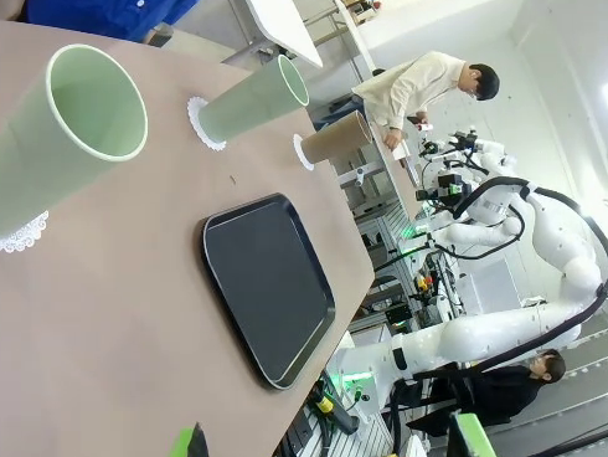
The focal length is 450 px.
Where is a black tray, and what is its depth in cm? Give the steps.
Pixel: (257, 252)
Edge pixels: (235, 209), (308, 357)
Size in pixels = √((308 - 235)² + (357 - 209)²) = 165 px
Physical size ≈ 25.8 cm
Distance from the camera = focal length · physical size / size in pixels = 450 · 25.8 / 165 = 70.4 cm
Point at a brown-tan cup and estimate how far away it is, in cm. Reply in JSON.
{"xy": [348, 134], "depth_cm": 100.3}
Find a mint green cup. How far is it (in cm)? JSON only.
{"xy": [81, 122], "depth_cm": 27.0}
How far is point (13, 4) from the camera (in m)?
0.477
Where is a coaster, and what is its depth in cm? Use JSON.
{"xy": [22, 240], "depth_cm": 31.2}
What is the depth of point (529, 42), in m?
4.191
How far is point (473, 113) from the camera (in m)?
4.552
